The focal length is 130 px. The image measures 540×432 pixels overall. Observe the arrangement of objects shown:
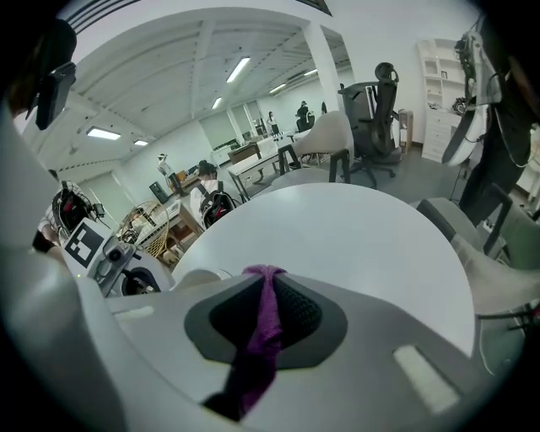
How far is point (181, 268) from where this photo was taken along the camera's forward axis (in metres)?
0.253

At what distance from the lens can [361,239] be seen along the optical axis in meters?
0.177

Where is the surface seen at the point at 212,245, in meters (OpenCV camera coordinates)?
(-0.139, 0.084, 0.282)

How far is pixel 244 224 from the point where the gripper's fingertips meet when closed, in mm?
202

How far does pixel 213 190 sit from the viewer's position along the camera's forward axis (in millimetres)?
1066

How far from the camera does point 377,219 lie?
0.614ft

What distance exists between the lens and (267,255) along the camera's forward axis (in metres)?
0.222

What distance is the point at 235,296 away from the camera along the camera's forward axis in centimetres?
7.2

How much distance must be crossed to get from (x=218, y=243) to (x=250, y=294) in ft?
0.739

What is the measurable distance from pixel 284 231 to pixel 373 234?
158mm

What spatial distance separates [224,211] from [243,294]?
1.057 meters

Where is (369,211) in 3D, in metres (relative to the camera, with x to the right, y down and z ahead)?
(0.186, 0.003, 0.205)

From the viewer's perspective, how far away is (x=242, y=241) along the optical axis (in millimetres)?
264

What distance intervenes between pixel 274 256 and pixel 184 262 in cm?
23.0

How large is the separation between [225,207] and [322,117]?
3.341ft

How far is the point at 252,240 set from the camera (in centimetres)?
25.9

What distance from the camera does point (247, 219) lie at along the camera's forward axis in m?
0.310

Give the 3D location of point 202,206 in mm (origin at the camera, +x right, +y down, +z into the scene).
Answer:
(-598, -30, 1036)

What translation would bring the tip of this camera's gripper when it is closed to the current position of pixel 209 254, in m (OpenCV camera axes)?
(-0.130, 0.048, 0.157)

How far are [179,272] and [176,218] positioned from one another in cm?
117.5
